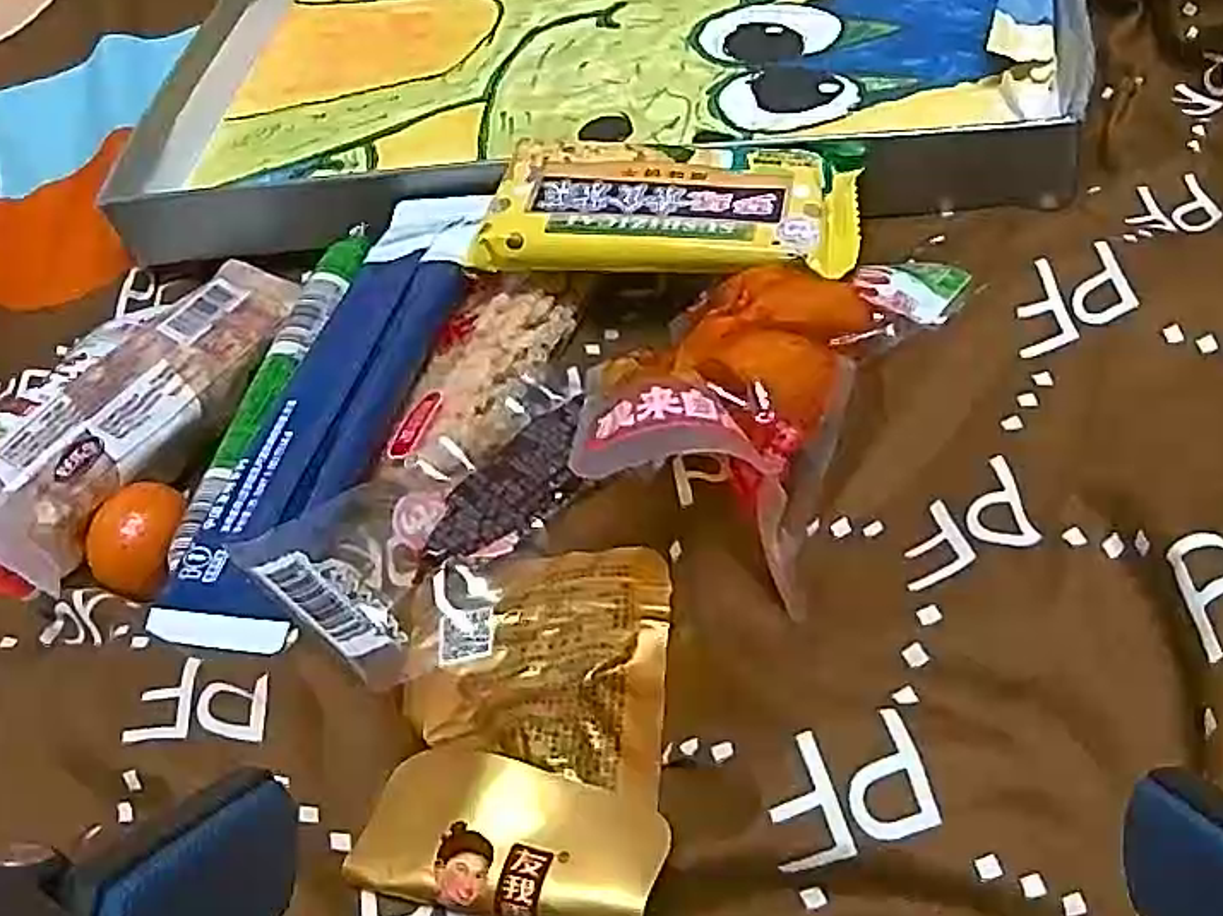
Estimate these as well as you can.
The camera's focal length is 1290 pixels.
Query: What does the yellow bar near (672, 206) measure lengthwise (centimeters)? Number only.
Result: 10.7
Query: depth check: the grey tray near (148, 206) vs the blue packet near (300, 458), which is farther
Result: grey tray
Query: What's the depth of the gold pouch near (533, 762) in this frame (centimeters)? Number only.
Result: 25.6
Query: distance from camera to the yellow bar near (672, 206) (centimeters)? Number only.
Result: 36.2
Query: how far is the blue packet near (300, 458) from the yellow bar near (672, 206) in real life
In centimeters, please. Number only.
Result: 12.6
